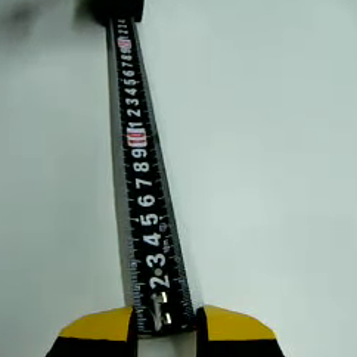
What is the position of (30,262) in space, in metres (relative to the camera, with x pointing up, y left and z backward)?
(-0.043, 0.073, -0.139)

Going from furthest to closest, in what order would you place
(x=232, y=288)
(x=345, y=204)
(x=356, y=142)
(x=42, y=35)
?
1. (x=42, y=35)
2. (x=356, y=142)
3. (x=345, y=204)
4. (x=232, y=288)

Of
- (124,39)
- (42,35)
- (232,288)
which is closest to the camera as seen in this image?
(232,288)

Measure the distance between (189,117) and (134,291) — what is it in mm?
114

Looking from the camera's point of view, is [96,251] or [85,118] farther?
[85,118]

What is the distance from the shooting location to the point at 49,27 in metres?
0.253

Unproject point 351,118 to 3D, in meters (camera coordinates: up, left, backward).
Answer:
(0.041, -0.126, -0.199)

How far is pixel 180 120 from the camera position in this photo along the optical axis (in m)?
0.191

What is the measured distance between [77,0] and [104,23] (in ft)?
0.225

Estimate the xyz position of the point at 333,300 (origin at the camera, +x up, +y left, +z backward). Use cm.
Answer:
(-6.2, -7.7, -13.4)

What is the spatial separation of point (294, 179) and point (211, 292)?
80 mm

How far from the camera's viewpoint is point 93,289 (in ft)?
0.441

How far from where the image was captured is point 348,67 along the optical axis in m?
0.233

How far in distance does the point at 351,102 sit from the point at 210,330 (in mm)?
199

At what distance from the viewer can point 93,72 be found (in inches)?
8.44

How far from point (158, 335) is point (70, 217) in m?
0.076

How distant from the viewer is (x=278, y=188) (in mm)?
167

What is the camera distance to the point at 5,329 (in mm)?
119

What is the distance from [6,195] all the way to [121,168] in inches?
2.74

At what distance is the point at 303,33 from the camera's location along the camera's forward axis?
0.257m

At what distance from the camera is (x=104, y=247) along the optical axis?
146 mm

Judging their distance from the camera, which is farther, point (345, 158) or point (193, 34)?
point (193, 34)

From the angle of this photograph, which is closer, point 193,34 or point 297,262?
point 297,262
